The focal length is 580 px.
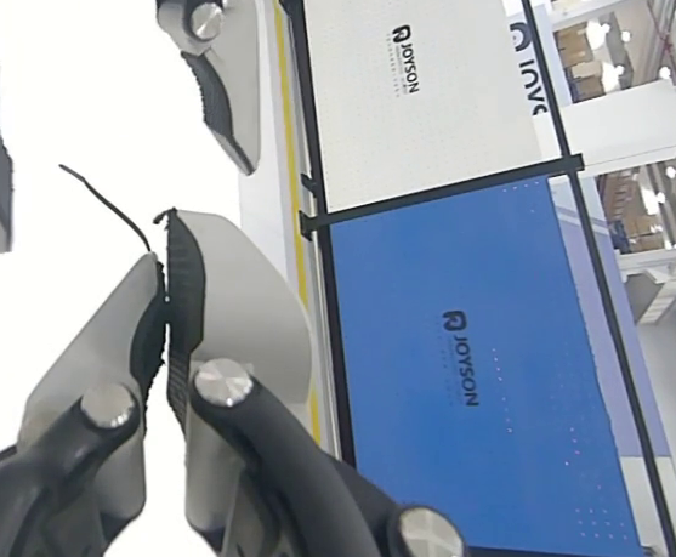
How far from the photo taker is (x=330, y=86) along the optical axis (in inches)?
111.12

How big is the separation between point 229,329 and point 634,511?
2245 millimetres

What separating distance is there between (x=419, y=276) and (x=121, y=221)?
7.056 feet

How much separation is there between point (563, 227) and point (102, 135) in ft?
7.246

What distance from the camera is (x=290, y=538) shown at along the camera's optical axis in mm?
72

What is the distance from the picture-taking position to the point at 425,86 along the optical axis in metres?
2.675

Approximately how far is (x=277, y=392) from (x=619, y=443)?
2248 mm

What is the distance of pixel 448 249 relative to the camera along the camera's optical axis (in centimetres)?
250.0

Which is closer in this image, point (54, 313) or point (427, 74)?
point (54, 313)

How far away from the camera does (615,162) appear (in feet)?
18.730

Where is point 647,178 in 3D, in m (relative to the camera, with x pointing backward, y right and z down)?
(-6.363, 2.819, -0.978)

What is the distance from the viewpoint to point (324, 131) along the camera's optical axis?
2783 millimetres

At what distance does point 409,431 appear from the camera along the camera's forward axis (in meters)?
2.336

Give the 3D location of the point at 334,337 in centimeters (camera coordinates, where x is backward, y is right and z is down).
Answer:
(-255.1, -3.3, 26.1)

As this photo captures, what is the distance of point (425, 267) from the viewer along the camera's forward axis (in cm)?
250.5

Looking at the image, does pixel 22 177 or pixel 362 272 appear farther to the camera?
pixel 362 272

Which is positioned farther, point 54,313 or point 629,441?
point 629,441

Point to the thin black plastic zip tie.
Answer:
[111, 206]
